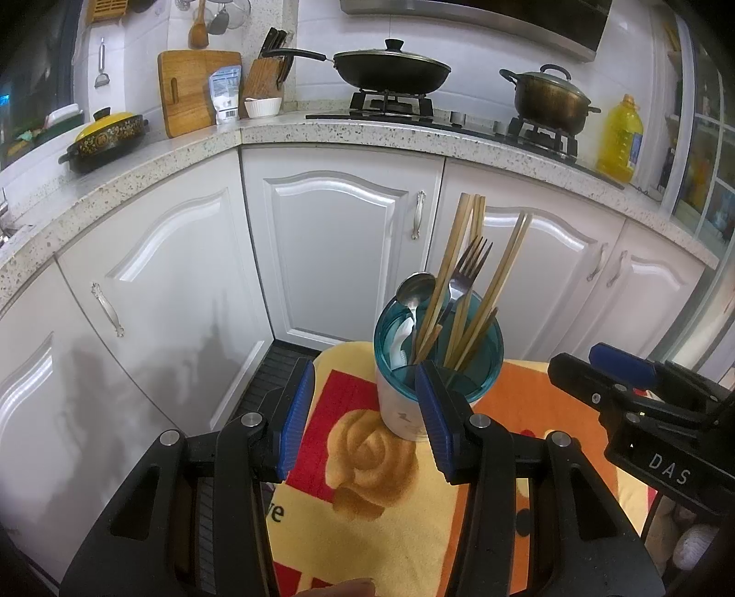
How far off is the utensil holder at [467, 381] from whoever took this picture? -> about 24.2 cm
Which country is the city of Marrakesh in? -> Marrakesh is in Morocco.
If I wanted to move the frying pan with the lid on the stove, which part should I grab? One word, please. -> Handle
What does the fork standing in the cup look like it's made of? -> Shiny metal
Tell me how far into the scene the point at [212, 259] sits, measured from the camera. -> about 56.3 cm
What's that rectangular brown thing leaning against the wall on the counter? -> A cutting board
